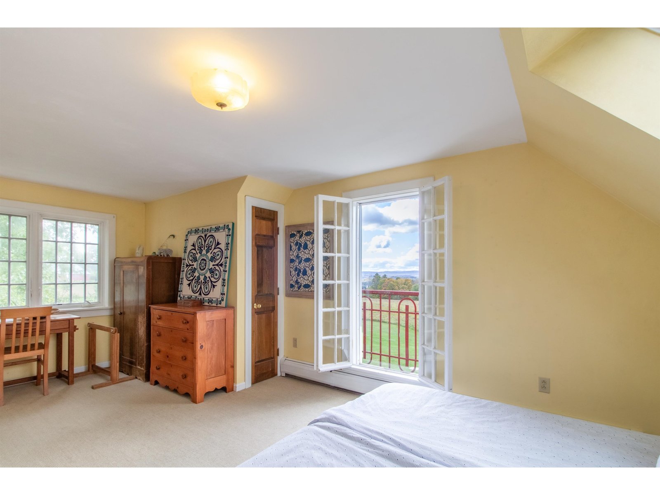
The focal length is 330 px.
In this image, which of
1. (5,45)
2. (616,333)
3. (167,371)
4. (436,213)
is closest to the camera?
(5,45)

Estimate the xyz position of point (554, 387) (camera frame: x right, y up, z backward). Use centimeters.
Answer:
(169, -105, -247)

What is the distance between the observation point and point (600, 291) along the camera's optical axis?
2344 millimetres

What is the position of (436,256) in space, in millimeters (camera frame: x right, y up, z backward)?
(987, -82, -3049)

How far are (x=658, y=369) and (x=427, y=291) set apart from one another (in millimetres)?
1583

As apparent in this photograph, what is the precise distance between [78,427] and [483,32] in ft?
12.9

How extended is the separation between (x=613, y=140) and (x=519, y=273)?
130 centimetres

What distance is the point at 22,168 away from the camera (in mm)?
3424

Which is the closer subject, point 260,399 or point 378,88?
point 378,88

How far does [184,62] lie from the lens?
1.65 meters

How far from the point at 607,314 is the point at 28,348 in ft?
17.2

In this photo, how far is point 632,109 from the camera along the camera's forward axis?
129 centimetres

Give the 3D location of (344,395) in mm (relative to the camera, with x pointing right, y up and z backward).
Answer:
(157, -1583, -3514)

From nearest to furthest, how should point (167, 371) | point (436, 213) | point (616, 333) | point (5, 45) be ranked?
point (5, 45) < point (616, 333) < point (436, 213) < point (167, 371)

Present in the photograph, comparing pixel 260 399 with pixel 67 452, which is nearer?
pixel 67 452

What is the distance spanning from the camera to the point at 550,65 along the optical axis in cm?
146

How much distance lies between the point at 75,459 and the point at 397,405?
228 cm

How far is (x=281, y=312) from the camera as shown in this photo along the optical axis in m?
4.27

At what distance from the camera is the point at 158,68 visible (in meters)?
1.70

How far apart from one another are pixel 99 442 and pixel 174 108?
2.55 meters

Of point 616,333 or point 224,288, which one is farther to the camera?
point 224,288

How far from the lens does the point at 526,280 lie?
8.62ft

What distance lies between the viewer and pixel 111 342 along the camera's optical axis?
386 cm
